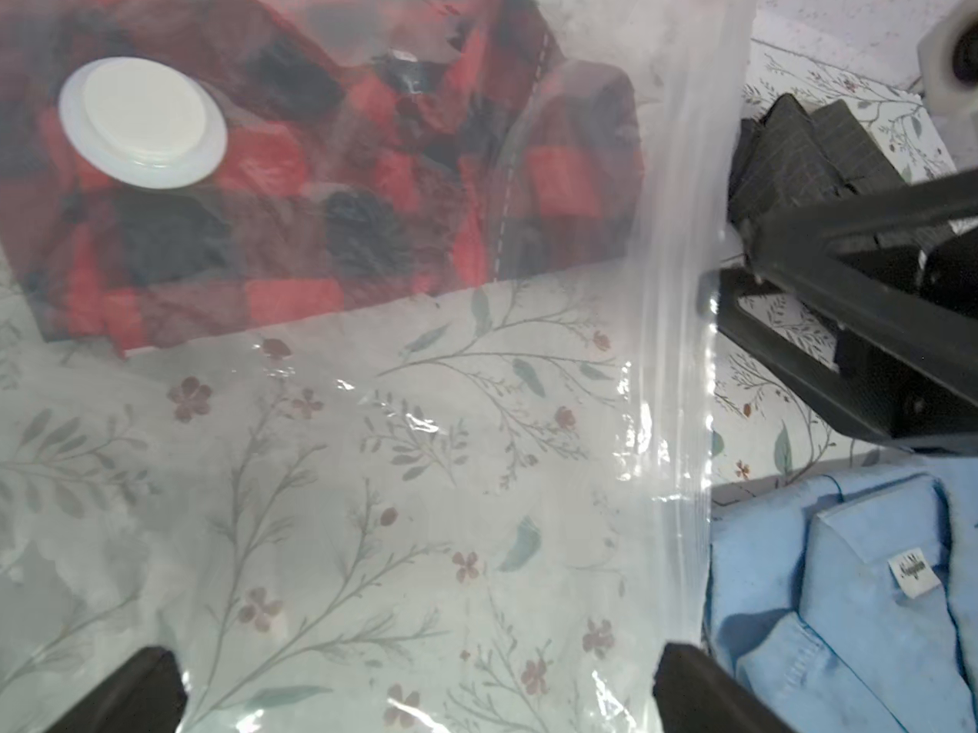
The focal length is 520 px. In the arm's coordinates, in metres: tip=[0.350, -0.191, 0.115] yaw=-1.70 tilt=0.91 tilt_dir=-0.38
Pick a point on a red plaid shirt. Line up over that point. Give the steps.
Red plaid shirt: pixel (433, 162)
Where the gripper would land: (342, 643)
Gap right in the image: about 0.032 m
Gap up in the image: about 0.216 m
Image right, in the arm's axes = (cos(yaw), sin(yaw)) = (cos(-1.70), sin(-1.70)) = (-0.129, -0.992)
Image up, in the arm's axes = (-sin(yaw), cos(yaw)) = (0.992, -0.129)
Move = gap right * image right + gap up * image up = 0.032 * (-0.129, -0.992) + 0.216 * (0.992, -0.129) = (0.210, -0.060) m
Target = tip + move = (0.350, -0.191) + (0.210, -0.060) = (0.560, -0.251) m
Length of the move = sqrt(0.210^2 + (-0.060)^2) = 0.218 m
Lined up before moving (within 0.02 m)? 0.218 >= 0.02, so no
